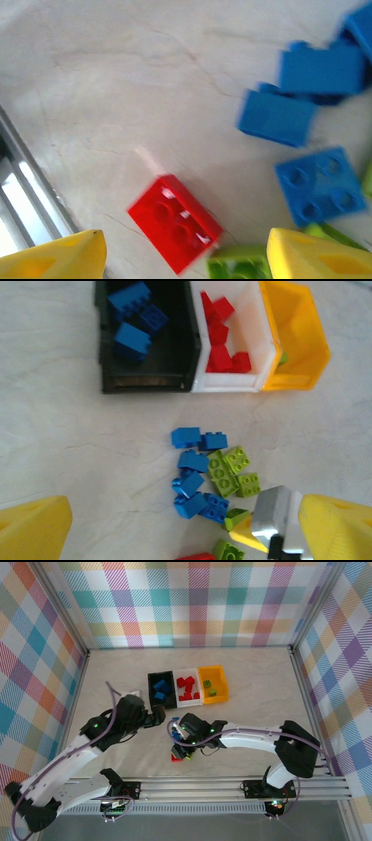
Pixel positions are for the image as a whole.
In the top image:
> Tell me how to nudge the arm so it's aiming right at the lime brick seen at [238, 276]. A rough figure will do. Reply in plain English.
Adjust 3 centimeters right and 4 centimeters down.
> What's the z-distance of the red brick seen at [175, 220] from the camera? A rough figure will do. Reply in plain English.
Close to 14 centimeters.
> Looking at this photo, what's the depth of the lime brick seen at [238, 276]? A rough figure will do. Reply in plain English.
Depth: 12 centimeters.
